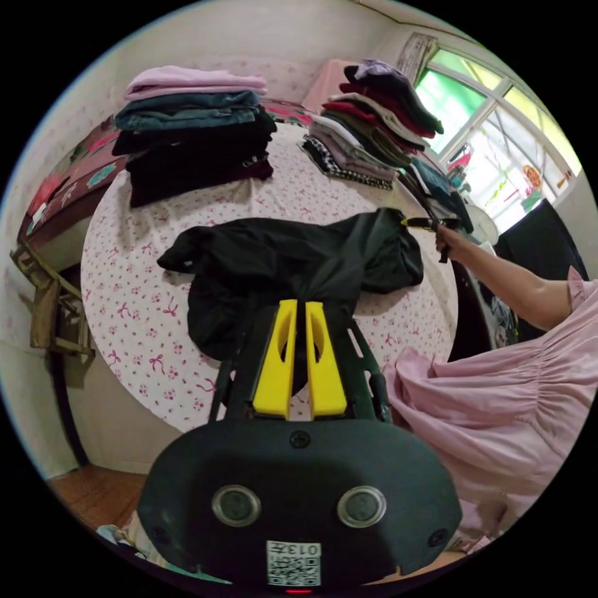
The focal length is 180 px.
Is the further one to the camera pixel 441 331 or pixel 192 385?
pixel 441 331

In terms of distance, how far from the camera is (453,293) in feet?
1.933

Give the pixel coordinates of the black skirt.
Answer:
(293, 265)

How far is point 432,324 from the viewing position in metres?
0.470

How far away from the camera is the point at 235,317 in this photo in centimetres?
29.3

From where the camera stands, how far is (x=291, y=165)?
546 millimetres

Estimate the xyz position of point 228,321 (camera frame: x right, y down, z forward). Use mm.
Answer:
(-124, 30, 283)

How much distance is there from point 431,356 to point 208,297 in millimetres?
599

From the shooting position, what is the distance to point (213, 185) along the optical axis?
401 mm

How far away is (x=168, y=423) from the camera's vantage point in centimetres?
20.7

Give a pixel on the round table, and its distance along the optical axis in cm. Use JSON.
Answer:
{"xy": [144, 312], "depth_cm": 25.5}

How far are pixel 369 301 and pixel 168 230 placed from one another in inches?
20.29

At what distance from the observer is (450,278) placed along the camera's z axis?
623mm

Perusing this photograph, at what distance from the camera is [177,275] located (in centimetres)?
29.8

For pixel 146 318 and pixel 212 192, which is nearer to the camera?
pixel 146 318

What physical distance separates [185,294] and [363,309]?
0.384 m

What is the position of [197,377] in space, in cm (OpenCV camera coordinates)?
(-17.7, 12.7, 25.3)

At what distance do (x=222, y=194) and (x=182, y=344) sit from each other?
0.395 m
